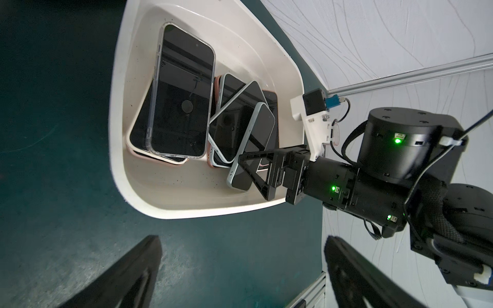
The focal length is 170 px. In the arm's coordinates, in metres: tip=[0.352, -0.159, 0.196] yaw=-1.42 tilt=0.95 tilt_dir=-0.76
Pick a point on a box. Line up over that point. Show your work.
Box: at (117, 107)
Going straight down, the gripper lands at: (163, 209)
Gap right in the image ~ -0.039 m
Gap up in the image ~ 0.085 m
Image right, in the arm's axes = (cos(yaw), sin(yaw)) = (cos(-1.42), sin(-1.42)) = (0.150, -0.989)
Image up, in the arm's axes = (-sin(yaw), cos(yaw)) = (0.989, 0.150)
Move = gap right * image right + gap up * image up = -0.039 * (0.150, -0.989) + 0.085 * (0.989, 0.150) = (0.078, 0.051) m
Goal = tip + move = (0.352, -0.159) + (0.078, 0.051) = (0.430, -0.108) m
Distance to move = sqrt(0.078**2 + 0.051**2) = 0.093 m
Lined up before the move (within 0.02 m)? 0.093 >= 0.02, so no
